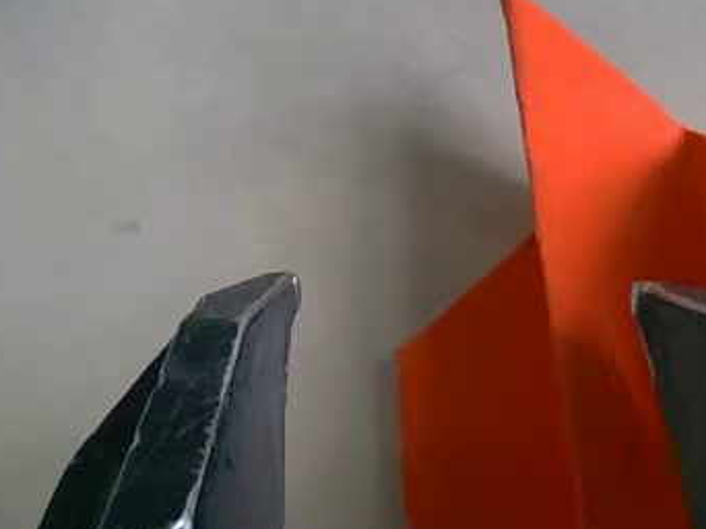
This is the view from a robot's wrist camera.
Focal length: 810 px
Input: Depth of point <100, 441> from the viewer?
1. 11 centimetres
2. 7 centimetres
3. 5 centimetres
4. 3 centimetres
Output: 2
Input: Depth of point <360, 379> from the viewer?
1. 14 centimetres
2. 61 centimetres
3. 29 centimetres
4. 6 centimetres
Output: 1
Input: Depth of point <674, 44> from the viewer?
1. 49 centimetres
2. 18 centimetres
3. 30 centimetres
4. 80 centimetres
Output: 2
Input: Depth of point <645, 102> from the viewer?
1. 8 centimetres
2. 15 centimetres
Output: 2
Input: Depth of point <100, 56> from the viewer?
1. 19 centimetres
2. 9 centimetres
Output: 1
